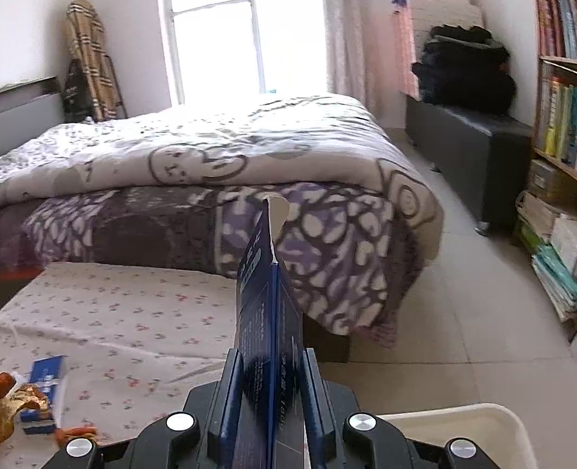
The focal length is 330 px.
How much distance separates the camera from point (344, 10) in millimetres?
1860

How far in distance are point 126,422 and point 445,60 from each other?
5.722 ft

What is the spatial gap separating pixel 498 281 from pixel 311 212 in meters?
0.693

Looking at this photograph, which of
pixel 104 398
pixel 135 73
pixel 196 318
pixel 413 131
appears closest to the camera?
pixel 104 398

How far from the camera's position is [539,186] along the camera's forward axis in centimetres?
80.1

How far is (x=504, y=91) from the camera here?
1.263 metres

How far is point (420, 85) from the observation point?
1.554m

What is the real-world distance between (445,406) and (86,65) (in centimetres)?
285.0

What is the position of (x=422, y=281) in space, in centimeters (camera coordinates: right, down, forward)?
(37.1, 12.0, 85.8)

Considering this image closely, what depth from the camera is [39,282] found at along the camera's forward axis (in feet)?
1.670

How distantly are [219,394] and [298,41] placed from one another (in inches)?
100.06

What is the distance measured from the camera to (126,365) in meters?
0.333

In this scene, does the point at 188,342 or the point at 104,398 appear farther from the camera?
the point at 188,342

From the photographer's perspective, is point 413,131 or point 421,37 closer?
point 421,37

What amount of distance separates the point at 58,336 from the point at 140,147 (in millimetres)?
423

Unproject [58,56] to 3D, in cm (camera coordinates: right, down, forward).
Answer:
(-172.0, -145.9, 183.9)

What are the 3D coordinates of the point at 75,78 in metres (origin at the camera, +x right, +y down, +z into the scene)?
(-1.549, -1.236, 1.913)

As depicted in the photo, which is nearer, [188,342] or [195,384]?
[195,384]

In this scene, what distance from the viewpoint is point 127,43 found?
2193 millimetres

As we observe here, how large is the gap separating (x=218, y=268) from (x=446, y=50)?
1.512 m

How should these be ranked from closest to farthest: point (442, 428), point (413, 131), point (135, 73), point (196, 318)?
point (442, 428) → point (196, 318) → point (413, 131) → point (135, 73)

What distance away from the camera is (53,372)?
30.0 centimetres

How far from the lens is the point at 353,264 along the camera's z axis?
1.508 ft
